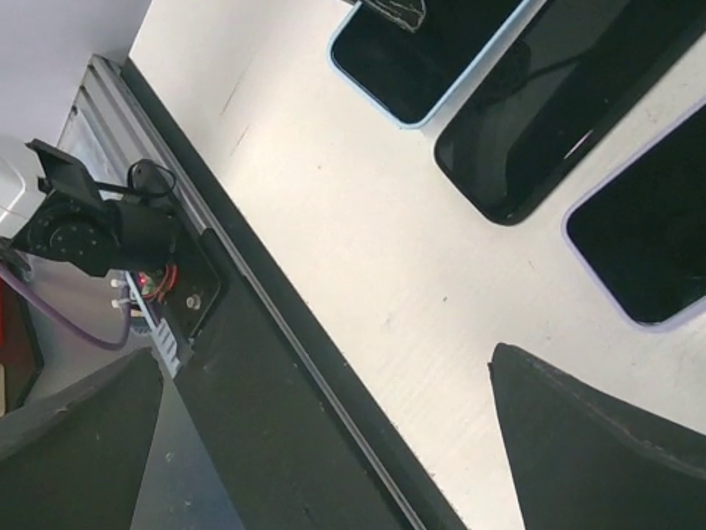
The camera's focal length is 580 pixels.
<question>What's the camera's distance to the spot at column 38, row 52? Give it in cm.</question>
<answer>67.1 centimetres.</answer>
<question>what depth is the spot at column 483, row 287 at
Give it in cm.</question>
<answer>33.3 centimetres.</answer>
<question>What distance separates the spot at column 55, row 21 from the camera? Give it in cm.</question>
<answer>66.1 centimetres.</answer>
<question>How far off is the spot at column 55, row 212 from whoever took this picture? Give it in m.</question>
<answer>0.424 metres.</answer>
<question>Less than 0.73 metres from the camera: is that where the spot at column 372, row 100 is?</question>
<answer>Yes.</answer>
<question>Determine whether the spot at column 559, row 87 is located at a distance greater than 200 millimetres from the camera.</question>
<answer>Yes.</answer>
